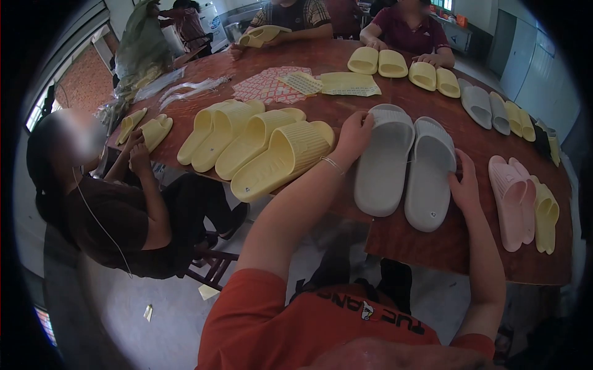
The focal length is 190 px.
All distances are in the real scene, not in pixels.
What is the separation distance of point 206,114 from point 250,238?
1.270ft

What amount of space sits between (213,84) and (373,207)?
30.42 inches

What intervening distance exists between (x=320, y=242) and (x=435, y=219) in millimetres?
681

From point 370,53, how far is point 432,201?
542 mm

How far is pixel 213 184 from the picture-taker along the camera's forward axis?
0.778m

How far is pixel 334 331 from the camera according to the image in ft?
0.612

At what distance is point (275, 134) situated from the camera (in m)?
0.359

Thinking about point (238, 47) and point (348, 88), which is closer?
point (348, 88)

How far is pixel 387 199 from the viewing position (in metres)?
0.302

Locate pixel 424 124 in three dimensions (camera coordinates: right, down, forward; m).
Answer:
(0.255, -0.152, 0.324)

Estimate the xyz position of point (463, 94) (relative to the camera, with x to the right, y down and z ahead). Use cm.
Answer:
(52.5, -33.4, 38.8)

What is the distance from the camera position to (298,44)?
2.412ft

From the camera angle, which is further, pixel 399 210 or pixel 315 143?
pixel 315 143

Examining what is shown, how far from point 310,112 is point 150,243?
1.902 ft

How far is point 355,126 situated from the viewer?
1.049 feet

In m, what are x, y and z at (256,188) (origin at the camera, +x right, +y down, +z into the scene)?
(-0.092, -0.015, 0.359)

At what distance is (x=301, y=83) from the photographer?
1.665ft

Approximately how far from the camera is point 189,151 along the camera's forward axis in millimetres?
425

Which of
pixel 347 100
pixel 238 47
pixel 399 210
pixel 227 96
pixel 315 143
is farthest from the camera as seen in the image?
pixel 238 47

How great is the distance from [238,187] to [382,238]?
28.1 cm

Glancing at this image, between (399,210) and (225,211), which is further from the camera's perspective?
(225,211)

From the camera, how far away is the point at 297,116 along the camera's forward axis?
1.344ft

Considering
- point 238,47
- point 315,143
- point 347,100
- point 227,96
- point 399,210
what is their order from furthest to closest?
point 238,47
point 227,96
point 347,100
point 315,143
point 399,210
